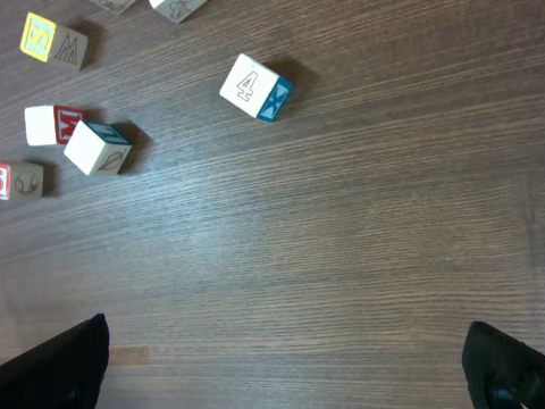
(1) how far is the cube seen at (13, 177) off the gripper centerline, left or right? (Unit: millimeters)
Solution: left: 226 millimeters
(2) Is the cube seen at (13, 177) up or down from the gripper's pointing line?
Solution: down
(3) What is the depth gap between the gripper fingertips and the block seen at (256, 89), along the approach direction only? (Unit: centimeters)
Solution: roughly 16.5 centimeters
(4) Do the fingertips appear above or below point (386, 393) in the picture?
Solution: above
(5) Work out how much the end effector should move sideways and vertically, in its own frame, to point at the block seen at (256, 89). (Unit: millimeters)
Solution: left: 20 millimeters / up: 41 millimeters
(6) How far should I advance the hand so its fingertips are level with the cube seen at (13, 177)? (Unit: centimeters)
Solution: roughly 20.8 centimeters
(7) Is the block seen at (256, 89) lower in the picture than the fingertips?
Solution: no
